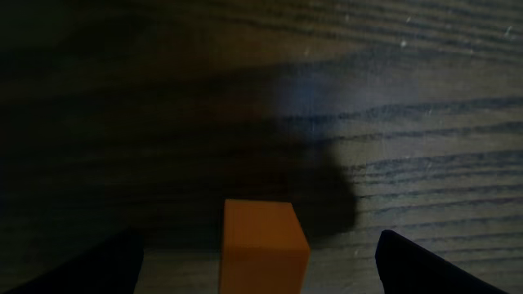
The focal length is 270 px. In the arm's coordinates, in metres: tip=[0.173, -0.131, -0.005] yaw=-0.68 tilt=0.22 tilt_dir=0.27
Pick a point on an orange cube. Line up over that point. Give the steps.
Orange cube: pixel (263, 245)
Spot straight below the gripper: (257, 245)
Offset right in the picture: about 0.000 m
Offset up in the picture: about 0.013 m
Picture right, in the arm's axes = (cos(yaw), sin(yaw)) = (cos(-0.68), sin(-0.68)) = (0.778, -0.629)
Picture up, in the arm's axes = (-sin(yaw), cos(yaw)) = (0.629, 0.778)
Move = offset right * picture right + offset up * picture up = 0.000 * (0.778, -0.629) + 0.013 * (0.629, 0.778) = (0.008, 0.010) m
New position = tip + move = (0.173, -0.131) + (0.008, 0.010) = (0.181, -0.121) m
Length of the move = sqrt(0.008^2 + 0.010^2) = 0.013 m
Lined up to begin with (within 0.02 m)? 0.013 < 0.02, so yes
